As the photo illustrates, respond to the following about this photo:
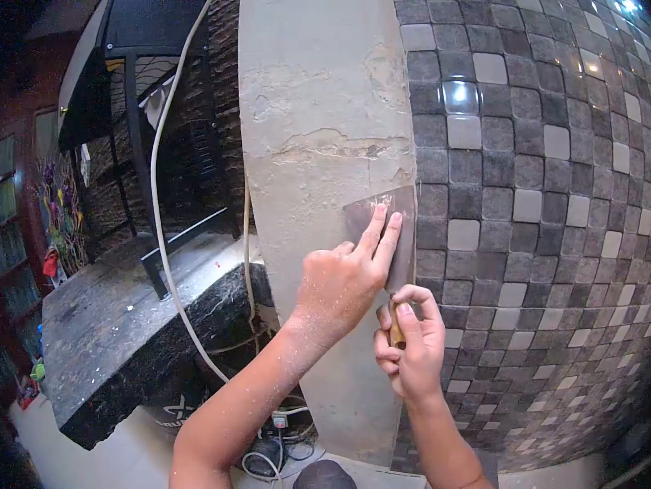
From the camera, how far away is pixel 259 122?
33.4 centimetres

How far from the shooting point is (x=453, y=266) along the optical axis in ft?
0.94

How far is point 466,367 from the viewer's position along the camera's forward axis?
33.0 cm

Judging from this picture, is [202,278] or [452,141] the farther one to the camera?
[202,278]

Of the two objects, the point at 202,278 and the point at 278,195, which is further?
the point at 202,278

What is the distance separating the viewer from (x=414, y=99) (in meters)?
0.24

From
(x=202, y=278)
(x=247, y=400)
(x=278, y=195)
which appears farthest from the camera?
(x=202, y=278)

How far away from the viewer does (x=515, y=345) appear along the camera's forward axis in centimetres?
28.1

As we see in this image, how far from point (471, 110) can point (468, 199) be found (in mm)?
105

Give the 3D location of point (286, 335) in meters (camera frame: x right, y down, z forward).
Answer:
(-0.039, 0.089, 0.234)

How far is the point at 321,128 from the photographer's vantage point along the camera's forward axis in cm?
30.5

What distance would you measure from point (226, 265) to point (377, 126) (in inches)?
14.20

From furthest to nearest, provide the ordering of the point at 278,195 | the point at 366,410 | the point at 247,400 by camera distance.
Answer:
the point at 366,410
the point at 278,195
the point at 247,400

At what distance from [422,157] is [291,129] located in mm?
181

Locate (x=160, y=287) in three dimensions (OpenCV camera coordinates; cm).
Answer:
(-30.0, 7.6, 37.5)

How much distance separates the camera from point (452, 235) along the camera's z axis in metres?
0.28

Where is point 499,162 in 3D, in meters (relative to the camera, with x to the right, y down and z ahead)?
(0.194, -0.095, 0.221)

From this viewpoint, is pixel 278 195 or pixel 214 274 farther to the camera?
pixel 214 274

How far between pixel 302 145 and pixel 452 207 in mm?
211

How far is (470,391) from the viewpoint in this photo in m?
0.34

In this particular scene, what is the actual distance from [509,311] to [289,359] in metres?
0.30

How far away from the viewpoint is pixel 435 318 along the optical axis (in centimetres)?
25.2

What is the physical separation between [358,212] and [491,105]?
0.21 meters
